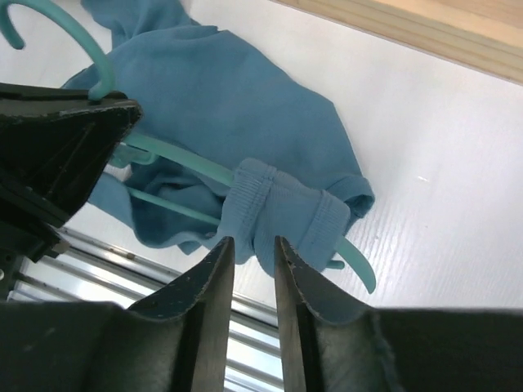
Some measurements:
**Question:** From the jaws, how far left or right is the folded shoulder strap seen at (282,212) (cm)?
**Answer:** right: 1.7 cm

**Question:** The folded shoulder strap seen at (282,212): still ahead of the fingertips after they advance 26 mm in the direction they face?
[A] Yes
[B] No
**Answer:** A

